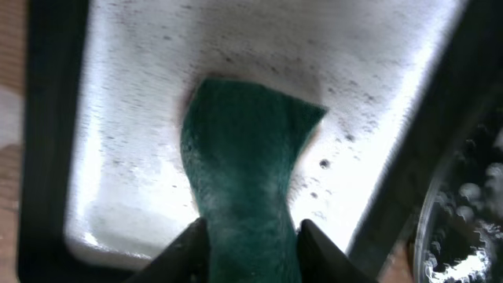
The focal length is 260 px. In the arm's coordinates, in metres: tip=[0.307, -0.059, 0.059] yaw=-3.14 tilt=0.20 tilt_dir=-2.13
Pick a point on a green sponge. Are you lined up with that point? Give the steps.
Green sponge: pixel (244, 157)
Where the gripper would land: (250, 232)
Gap right in the picture ≈ -0.001 m
Gap up in the picture ≈ 0.021 m
Picture right, in the arm's axes = (cos(yaw), sin(yaw)) = (cos(-3.14), sin(-3.14)) = (-1.000, -0.002)
Picture up, in the arm's axes = (-sin(yaw), cos(yaw)) = (0.002, -1.000)
Move = gap right · picture right + gap up · picture up = -0.001 · (-1.000, -0.002) + 0.021 · (0.002, -1.000) = (0.001, -0.021) m
Goal = tip + move = (0.307, -0.059) + (0.001, -0.021) = (0.308, -0.080) m
Distance to move = √(0.001² + (-0.021)²) = 0.021 m
Lined up (within 0.02 m)? 0.021 ≥ 0.02, so no
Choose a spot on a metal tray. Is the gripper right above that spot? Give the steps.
Metal tray: pixel (141, 118)
Where the gripper would land: (250, 232)
Gap right in the picture ≈ -0.053 m
Gap up in the picture ≈ 0.033 m
Picture right, in the arm's axes = (cos(yaw), sin(yaw)) = (cos(-3.14), sin(-3.14)) = (-1.000, -0.002)
Picture up, in the arm's axes = (-sin(yaw), cos(yaw)) = (0.002, -1.000)
Move = gap right · picture right + gap up · picture up = -0.053 · (-1.000, -0.002) + 0.033 · (0.002, -1.000) = (0.053, -0.033) m
Goal = tip + move = (0.307, -0.059) + (0.053, -0.033) = (0.360, -0.092) m
Distance to move = √(0.053² + (-0.033)²) = 0.062 m
Lined up (within 0.02 m)? 0.062 ≥ 0.02, so no
